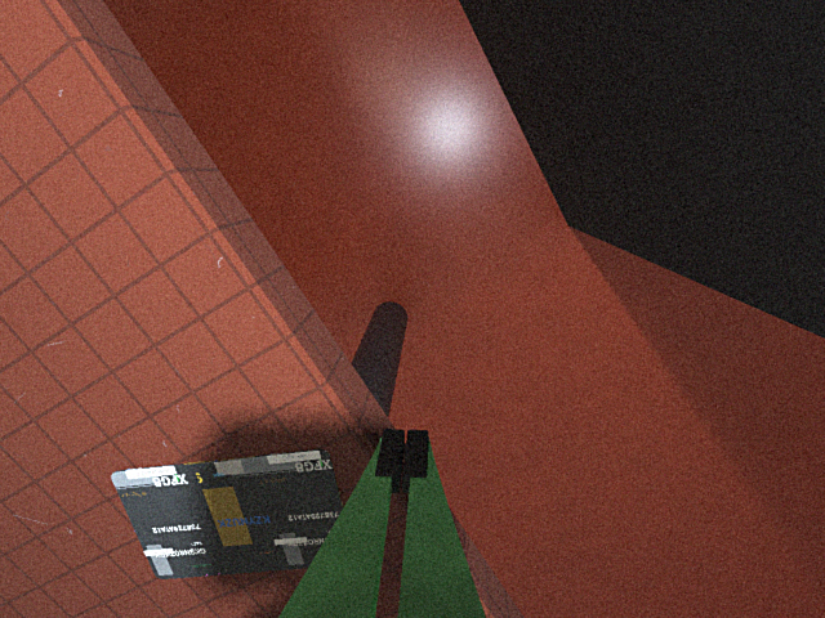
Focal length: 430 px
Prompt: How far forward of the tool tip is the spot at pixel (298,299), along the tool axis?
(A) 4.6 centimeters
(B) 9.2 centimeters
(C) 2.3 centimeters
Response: C

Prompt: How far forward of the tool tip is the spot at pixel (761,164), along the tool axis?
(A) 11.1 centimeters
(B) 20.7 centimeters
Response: B

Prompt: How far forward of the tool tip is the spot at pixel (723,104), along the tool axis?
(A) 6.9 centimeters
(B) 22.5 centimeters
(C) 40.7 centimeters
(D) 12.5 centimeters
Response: B

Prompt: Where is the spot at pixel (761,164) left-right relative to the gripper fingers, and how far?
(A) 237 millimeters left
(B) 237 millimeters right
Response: B

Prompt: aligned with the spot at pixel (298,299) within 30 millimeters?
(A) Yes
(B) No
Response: B

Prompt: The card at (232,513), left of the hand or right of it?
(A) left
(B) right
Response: A

